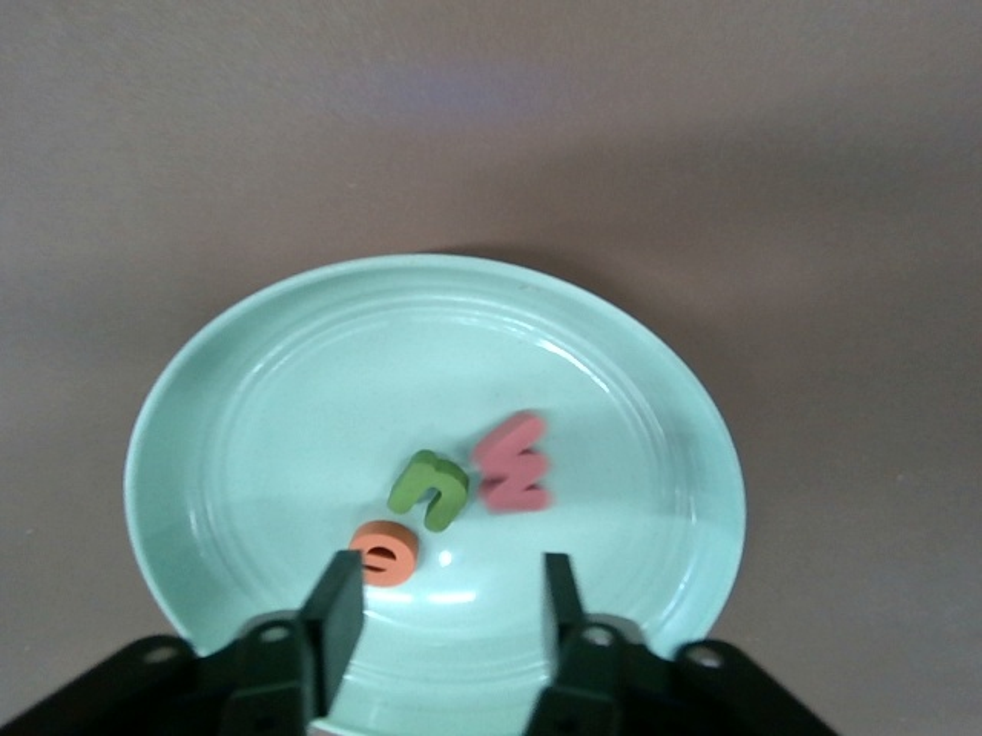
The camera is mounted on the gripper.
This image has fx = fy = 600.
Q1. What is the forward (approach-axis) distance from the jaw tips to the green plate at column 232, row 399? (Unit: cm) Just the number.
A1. 3.3

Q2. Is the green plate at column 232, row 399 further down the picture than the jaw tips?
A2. no

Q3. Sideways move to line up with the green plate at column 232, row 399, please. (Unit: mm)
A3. left: 73

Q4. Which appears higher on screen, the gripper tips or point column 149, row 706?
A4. the gripper tips

